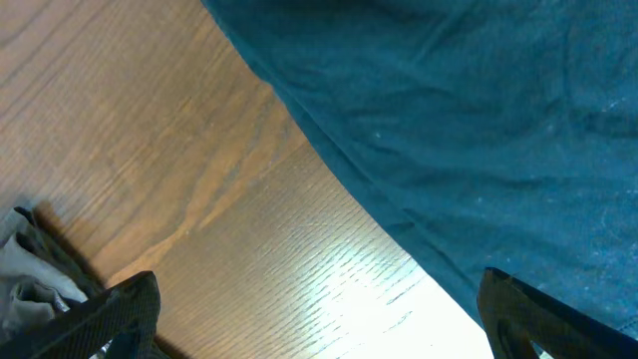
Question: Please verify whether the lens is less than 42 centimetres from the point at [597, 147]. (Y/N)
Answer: Y

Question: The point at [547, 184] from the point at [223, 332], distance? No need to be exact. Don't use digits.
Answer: twenty-nine centimetres

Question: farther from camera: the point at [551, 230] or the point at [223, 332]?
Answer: the point at [223, 332]

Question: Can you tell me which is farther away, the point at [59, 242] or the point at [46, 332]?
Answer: the point at [59, 242]

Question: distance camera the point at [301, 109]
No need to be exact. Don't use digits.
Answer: twenty-five centimetres

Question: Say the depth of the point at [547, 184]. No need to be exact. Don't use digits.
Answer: twenty-two centimetres

